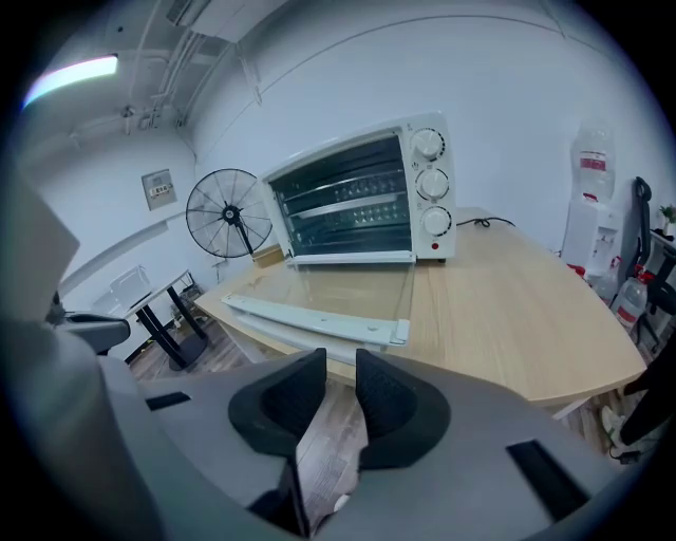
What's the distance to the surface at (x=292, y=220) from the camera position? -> 41.7 centimetres
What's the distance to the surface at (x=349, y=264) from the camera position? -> 39.9 centimetres
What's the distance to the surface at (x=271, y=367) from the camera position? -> 7.3 centimetres
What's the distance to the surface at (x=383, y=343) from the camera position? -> 12.2 centimetres
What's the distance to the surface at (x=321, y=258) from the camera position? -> 39.3 centimetres
